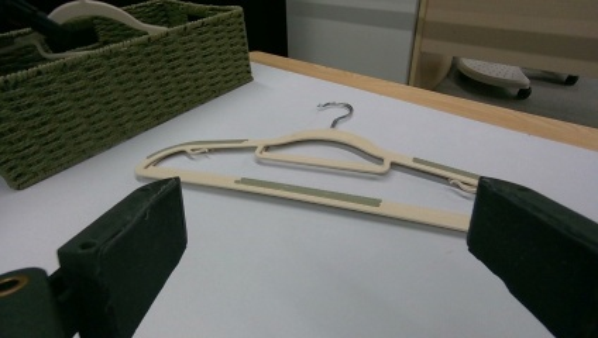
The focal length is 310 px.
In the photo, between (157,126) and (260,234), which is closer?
(260,234)

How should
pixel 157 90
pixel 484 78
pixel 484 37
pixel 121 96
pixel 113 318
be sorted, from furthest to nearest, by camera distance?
pixel 484 78
pixel 484 37
pixel 157 90
pixel 121 96
pixel 113 318

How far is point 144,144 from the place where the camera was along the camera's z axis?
0.416 meters

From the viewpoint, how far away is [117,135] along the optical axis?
1.361 ft

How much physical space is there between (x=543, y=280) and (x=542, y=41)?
1450 mm

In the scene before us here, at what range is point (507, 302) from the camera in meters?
0.213

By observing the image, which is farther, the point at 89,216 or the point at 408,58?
the point at 408,58

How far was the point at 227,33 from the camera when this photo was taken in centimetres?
48.4

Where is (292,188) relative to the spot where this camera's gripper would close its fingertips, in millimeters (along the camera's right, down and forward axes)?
(-15, 14, 207)

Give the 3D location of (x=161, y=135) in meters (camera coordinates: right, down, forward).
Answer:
(-0.193, -0.046, 0.430)

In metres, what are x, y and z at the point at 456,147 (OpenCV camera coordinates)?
(0.185, -0.025, 0.357)

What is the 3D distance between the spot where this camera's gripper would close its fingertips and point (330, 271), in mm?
153

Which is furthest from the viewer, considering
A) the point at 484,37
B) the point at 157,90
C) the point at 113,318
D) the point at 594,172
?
the point at 484,37

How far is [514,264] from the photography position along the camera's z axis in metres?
0.077

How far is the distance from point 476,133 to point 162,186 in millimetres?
393

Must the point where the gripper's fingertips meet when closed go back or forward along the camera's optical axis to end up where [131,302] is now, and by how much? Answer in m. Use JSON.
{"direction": "back", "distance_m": 0.047}

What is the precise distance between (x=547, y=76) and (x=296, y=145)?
6.823 feet

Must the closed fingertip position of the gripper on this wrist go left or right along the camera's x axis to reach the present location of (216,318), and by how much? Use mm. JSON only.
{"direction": "left", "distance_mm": 68}

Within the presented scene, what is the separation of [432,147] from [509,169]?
8.1cm

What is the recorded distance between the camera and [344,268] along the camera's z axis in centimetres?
24.5

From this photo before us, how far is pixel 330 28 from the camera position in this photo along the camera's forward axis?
160.8 centimetres

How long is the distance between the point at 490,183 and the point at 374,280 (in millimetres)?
172

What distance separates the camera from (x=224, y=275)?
0.249 m

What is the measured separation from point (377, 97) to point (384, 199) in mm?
221

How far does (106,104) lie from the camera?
39.1 centimetres

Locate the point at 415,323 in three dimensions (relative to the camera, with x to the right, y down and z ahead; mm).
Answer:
(79, 105, 207)

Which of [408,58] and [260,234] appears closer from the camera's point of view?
[260,234]
